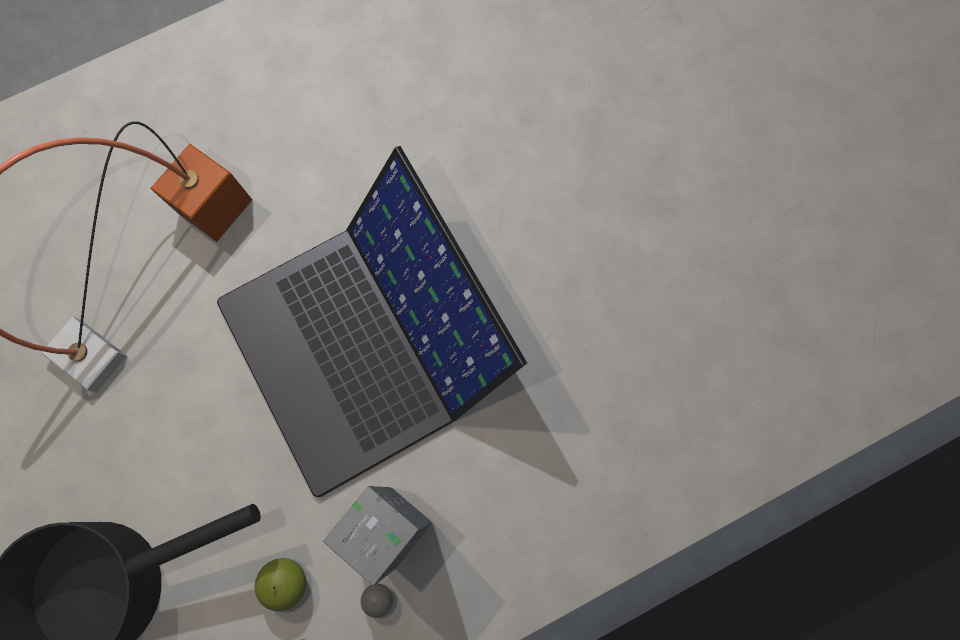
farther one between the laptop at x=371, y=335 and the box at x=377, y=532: The laptop
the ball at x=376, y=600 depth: 93 centimeters
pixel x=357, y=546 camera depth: 79 centimeters
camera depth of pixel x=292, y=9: 115 centimeters
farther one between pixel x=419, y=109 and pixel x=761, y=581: Pixel x=761, y=581
